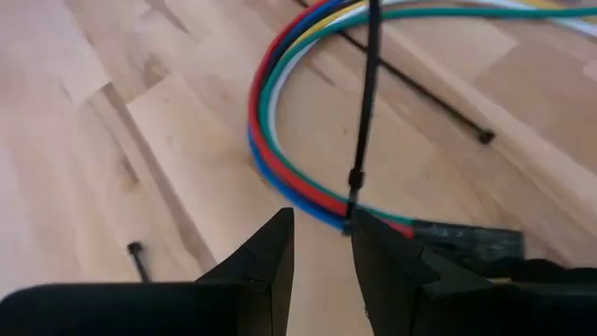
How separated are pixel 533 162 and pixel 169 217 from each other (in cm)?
20.4

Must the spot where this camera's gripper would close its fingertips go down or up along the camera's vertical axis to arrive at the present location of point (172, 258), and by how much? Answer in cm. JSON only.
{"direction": "down", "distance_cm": 3.0}

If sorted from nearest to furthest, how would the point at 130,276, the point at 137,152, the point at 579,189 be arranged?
the point at 579,189, the point at 130,276, the point at 137,152

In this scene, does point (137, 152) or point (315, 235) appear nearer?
point (315, 235)

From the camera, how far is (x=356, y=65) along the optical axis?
197 millimetres

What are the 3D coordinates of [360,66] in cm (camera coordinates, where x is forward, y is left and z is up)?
(19.6, -3.9, 6.8)

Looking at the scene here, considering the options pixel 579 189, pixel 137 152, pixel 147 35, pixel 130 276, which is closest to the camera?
pixel 579 189

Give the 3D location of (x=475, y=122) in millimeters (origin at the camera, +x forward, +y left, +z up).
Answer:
(169, -98, 27)

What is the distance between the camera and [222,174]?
0.604 ft

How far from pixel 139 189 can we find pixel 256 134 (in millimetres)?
84

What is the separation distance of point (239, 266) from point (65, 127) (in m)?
0.233

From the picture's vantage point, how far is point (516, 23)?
18.9cm

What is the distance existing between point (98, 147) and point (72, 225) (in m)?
0.055

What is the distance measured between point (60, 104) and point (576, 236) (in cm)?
34.1

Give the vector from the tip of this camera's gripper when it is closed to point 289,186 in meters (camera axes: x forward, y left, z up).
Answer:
(0.055, 0.016, 0.011)

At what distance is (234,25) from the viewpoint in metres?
0.230

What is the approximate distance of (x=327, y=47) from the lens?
0.679 feet

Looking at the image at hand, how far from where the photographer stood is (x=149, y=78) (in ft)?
0.739

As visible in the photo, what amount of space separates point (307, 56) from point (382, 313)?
0.568ft

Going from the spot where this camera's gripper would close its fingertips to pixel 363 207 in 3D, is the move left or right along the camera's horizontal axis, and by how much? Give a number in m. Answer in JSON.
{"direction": "right", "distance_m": 0.023}

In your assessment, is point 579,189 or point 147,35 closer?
point 579,189

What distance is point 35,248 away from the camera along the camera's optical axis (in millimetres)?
187

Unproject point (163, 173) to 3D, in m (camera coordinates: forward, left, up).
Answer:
(0.192, 0.088, -0.001)

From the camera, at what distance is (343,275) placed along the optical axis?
5.96 inches

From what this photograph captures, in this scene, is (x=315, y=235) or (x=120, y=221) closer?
(x=315, y=235)

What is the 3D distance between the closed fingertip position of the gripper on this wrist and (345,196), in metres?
0.058

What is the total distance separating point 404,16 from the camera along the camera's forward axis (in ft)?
0.674
